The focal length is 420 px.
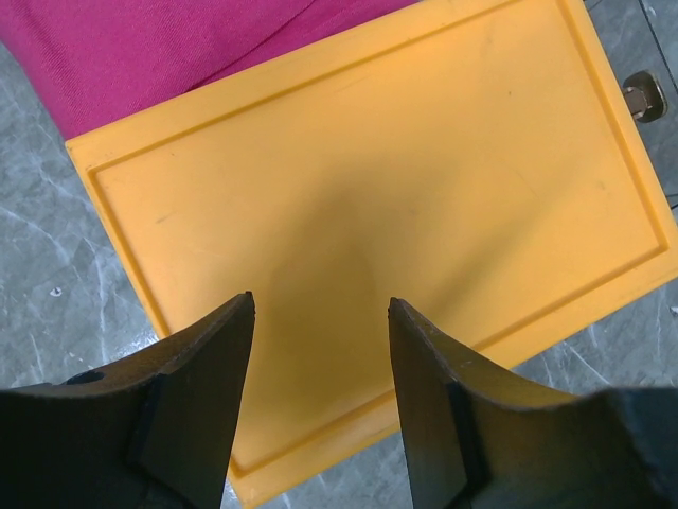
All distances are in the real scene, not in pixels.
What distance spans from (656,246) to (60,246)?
363 millimetres

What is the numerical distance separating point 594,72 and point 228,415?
8.24 inches

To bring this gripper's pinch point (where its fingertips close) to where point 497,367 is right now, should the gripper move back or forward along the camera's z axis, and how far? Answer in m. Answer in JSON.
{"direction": "back", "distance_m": 0.062}

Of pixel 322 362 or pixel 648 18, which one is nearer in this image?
pixel 322 362

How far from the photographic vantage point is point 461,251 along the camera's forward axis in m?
0.181

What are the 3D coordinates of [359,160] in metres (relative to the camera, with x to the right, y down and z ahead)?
(0.009, -0.041, 0.175)

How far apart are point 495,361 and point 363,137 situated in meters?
0.113

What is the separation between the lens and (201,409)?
0.310 feet

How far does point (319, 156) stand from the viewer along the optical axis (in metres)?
0.173

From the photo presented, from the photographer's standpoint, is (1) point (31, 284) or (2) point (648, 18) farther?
(2) point (648, 18)

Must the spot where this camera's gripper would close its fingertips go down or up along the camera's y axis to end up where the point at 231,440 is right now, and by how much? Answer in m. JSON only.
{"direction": "down", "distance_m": 0.037}

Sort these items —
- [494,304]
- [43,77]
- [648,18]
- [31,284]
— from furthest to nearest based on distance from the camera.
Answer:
[648,18] → [31,284] → [43,77] → [494,304]

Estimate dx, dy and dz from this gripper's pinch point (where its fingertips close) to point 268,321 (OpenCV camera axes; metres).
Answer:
(-0.023, 0.009, 0.022)

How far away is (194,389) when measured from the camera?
9.0 cm

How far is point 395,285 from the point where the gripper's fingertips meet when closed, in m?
0.042

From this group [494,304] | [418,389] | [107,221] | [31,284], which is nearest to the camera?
[418,389]

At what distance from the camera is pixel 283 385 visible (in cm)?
17.1

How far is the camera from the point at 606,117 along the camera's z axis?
0.626 ft

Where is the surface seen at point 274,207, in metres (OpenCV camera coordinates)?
(-0.026, -0.021, 0.171)

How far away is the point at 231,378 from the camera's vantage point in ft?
0.392

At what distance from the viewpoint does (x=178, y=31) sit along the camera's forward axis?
272 millimetres

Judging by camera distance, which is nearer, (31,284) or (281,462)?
(281,462)

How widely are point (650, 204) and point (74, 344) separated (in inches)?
14.19

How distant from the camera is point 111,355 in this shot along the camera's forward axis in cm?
29.8

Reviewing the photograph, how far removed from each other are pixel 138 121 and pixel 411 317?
0.424 feet

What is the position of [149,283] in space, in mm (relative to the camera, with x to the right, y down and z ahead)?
(-75, 11, 166)

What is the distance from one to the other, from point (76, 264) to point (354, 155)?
0.233 metres
